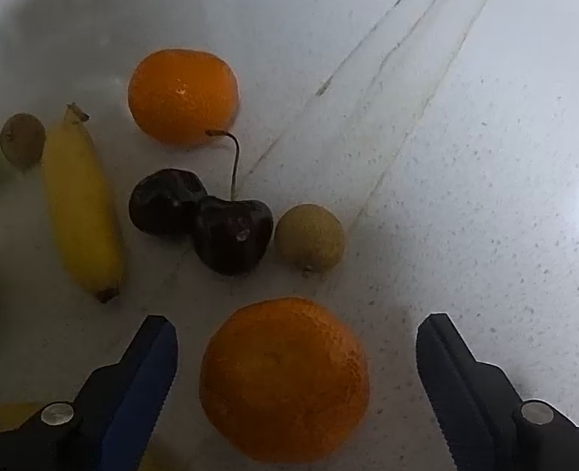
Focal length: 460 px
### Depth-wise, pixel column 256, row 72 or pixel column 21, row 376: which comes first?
pixel column 21, row 376

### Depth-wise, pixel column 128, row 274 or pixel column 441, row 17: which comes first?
pixel column 128, row 274

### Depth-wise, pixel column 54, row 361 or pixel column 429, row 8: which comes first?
pixel column 54, row 361

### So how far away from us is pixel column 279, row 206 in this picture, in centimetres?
17.8

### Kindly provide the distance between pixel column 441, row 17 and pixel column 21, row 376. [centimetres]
28.2

